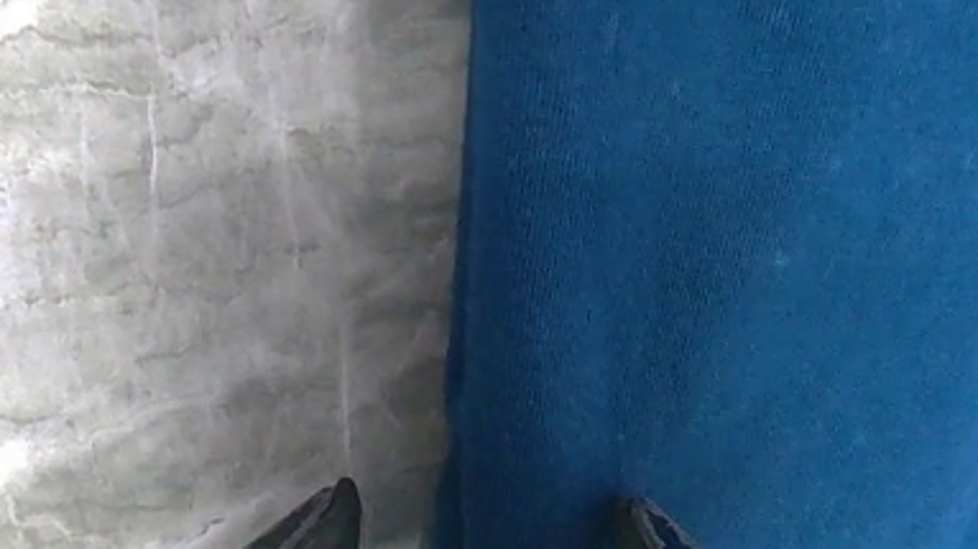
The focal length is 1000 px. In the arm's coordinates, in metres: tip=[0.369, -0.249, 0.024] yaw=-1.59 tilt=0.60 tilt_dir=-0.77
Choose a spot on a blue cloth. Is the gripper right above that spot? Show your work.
Blue cloth: at (902, 218)
Going straight down, the gripper lands at: (473, 503)
Error right in the picture ≈ 0.074 m
Error up in the picture ≈ 0.037 m
Picture right, in the arm's axes = (cos(yaw), sin(yaw)) = (cos(-1.59), sin(-1.59)) = (-0.019, -1.000)
Picture up, in the arm's axes = (-sin(yaw), cos(yaw)) = (1.000, -0.019)
Move = error right × picture right + error up × picture up = 0.074 × (-0.019, -1.000) + 0.037 × (1.000, -0.019) = (0.036, -0.075) m
Goal = tip + move = (0.369, -0.249) + (0.036, -0.075) = (0.405, -0.324) m
Distance to move = √(0.036² + (-0.075)²) = 0.083 m
Lined up (within 0.02 m)? 0.083 ≥ 0.02, so no
